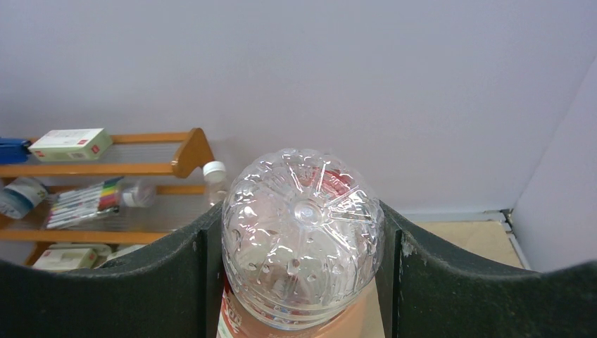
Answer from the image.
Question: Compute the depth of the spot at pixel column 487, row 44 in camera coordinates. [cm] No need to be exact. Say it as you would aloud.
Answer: Forty-six centimetres.

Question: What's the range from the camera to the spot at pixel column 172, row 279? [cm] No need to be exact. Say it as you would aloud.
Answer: Eight centimetres.

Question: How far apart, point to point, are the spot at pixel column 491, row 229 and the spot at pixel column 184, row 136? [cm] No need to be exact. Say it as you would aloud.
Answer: Sixty-six centimetres.

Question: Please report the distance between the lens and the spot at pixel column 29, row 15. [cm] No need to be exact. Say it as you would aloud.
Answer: Forty-seven centimetres.

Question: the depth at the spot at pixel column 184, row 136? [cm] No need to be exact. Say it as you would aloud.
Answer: Fifty-three centimetres.

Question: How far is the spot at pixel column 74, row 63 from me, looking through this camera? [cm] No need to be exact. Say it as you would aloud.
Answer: Fifty-one centimetres.

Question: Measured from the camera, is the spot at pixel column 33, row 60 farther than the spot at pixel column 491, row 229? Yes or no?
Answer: No.

